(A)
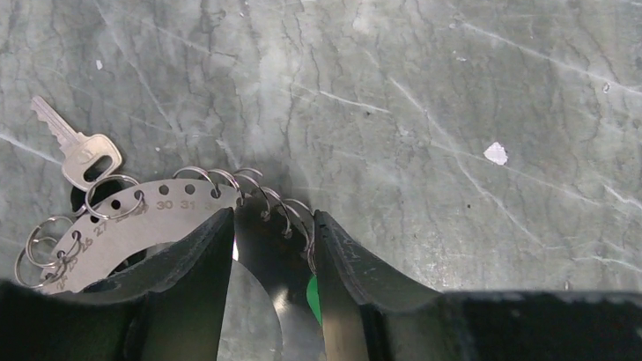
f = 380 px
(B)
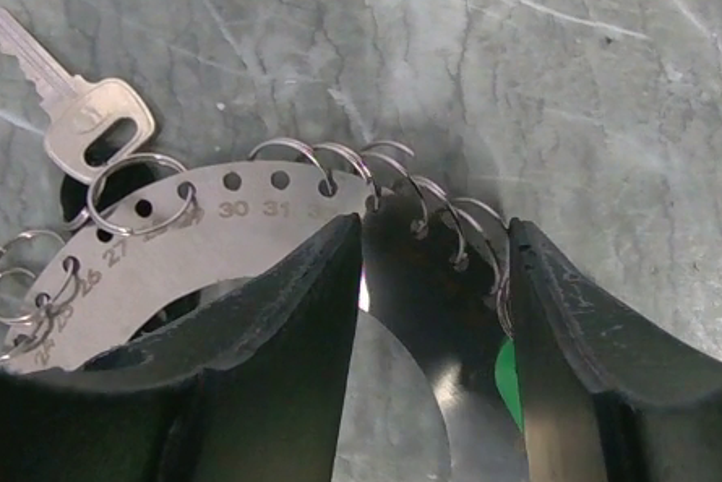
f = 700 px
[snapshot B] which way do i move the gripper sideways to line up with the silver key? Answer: left
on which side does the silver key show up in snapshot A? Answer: left
